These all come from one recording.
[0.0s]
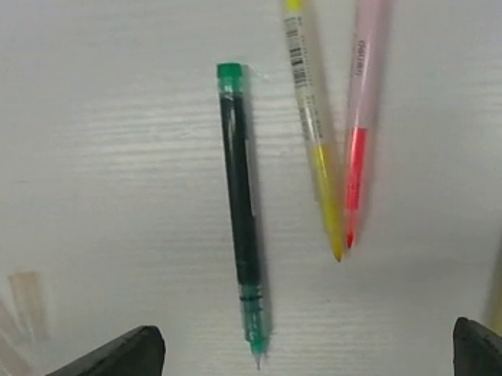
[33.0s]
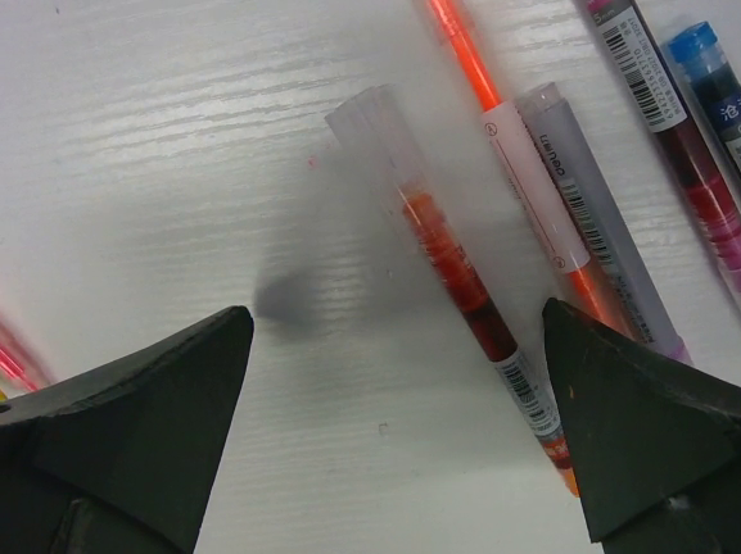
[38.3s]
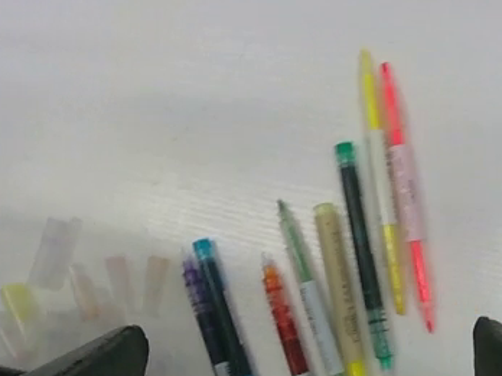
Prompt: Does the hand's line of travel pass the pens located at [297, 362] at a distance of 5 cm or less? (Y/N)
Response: N.

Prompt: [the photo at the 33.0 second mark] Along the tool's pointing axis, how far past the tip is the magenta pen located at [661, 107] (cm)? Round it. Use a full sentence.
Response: Moving straight along its axis, the tool tip reaches the level of the magenta pen located at [661, 107] after 2 cm.

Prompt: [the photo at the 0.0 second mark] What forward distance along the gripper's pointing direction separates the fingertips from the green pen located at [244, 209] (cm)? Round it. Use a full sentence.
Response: For the fingertips to be even with the green pen located at [244, 209], the arm must advance 8 cm.

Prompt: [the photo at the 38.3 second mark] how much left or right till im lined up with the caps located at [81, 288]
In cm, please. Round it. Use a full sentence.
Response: Lining my fingers up with the caps located at [81, 288] takes a sideways move of 13 cm left.

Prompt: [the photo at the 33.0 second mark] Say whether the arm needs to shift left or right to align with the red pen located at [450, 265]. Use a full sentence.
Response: To bring the tool in line with the red pen located at [450, 265], nudge it right.

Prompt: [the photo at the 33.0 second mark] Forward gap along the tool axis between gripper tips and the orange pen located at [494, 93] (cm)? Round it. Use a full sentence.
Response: Only counting the approach direction, the orange pen located at [494, 93] is forward of the fingertip plane by 3 cm.

